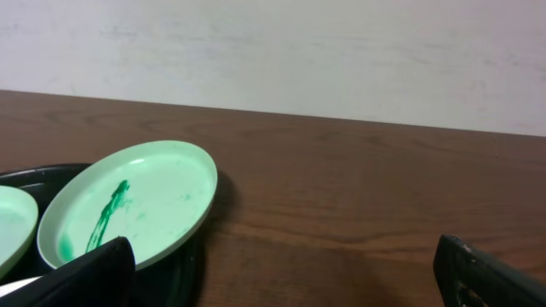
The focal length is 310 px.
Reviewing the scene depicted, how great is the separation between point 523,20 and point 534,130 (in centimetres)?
21.5

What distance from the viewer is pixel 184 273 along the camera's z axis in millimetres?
280

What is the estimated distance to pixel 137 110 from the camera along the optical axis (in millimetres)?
659

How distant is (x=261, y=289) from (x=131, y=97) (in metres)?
0.572

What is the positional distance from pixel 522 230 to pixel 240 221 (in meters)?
0.336

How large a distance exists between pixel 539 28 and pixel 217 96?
590 mm

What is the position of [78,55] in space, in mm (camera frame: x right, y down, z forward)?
(-422, -212, 662)

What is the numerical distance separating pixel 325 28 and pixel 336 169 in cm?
26.5

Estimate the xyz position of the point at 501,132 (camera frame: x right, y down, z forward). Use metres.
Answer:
(0.452, -0.041, 0.589)

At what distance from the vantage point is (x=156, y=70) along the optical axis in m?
0.648

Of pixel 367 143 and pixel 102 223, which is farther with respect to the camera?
pixel 367 143

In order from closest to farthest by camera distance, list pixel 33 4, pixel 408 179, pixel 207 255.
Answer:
pixel 207 255 → pixel 408 179 → pixel 33 4

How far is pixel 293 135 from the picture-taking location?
56.1 centimetres

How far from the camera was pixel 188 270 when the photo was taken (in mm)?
284

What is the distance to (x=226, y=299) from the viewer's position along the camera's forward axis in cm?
27.3

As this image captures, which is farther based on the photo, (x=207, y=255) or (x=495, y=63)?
(x=495, y=63)

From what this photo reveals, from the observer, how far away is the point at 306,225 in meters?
0.356

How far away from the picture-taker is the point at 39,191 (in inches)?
15.31

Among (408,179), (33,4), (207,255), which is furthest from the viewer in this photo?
(33,4)

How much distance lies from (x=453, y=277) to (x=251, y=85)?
1.896ft

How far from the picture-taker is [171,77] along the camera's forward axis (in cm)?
64.9

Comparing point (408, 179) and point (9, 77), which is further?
point (9, 77)

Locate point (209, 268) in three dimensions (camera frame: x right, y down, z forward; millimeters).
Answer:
(-63, 114, 301)
